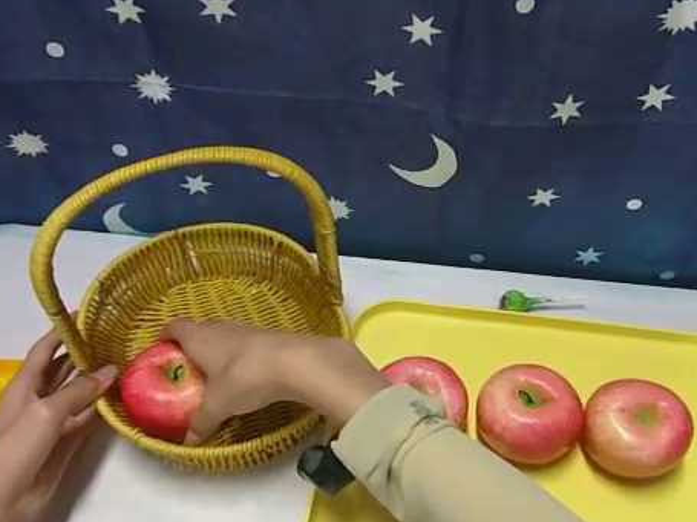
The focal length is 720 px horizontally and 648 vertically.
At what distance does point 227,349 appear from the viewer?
0.47 meters

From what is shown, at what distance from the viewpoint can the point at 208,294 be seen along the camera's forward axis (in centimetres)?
68.6

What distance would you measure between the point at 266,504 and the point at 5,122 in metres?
0.43

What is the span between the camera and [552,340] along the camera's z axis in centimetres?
61.1

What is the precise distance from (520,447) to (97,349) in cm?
34.2

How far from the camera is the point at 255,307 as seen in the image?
0.67 meters

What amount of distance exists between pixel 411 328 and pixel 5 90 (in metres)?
0.41

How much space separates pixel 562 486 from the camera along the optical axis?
54.5cm

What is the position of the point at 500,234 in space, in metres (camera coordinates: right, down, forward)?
(0.149, -0.028, 0.691)

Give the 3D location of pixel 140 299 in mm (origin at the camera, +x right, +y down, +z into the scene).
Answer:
(-186, 38, 660)

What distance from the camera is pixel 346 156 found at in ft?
2.13

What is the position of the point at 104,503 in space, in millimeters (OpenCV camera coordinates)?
(-181, 201, 554)

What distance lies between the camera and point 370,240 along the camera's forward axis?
2.349 feet

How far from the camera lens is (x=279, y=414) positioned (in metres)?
0.60

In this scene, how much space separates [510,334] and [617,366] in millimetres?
94

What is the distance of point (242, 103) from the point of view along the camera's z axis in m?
0.62
